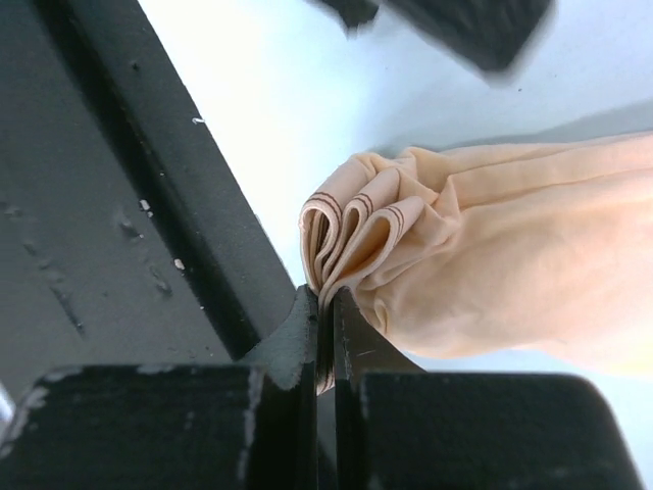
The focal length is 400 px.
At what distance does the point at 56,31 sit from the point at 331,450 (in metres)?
0.226

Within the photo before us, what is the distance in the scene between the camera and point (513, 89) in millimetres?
151

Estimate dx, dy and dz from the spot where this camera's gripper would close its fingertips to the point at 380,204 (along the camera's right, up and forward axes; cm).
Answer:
(1.7, 3.1, -2.0)

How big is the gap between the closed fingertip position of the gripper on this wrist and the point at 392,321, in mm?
27

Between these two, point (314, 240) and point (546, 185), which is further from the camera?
point (546, 185)

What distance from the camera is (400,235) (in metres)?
0.128

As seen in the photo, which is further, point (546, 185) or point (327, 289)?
point (546, 185)

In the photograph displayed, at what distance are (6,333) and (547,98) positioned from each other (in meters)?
0.264

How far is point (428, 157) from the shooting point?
152 mm

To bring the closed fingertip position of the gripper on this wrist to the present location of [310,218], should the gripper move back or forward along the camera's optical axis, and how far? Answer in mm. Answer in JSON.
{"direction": "back", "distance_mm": 27}

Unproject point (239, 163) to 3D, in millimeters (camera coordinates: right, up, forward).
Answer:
(-39, 36, 170)

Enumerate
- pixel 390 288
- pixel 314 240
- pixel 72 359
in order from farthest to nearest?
1. pixel 72 359
2. pixel 390 288
3. pixel 314 240

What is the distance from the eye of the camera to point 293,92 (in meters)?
0.162

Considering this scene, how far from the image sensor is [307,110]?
162 millimetres

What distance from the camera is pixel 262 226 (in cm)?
17.4

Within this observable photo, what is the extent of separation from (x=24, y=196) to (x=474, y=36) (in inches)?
8.02

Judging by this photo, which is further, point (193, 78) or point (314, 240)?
point (193, 78)

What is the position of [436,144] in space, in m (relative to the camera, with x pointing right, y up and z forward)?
(0.042, 0.041, 0.158)

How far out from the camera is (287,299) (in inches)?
7.10

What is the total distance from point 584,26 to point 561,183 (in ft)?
0.187

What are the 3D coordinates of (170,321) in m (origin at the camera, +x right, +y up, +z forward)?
(-0.074, -0.034, 0.184)

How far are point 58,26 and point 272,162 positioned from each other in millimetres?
109

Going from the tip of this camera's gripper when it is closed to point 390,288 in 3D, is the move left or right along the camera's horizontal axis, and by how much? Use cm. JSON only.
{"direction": "right", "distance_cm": 2.3}

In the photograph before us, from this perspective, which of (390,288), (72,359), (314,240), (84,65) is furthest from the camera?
(72,359)

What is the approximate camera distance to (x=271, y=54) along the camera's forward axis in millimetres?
160

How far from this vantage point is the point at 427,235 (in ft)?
0.452

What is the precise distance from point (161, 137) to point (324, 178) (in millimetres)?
75
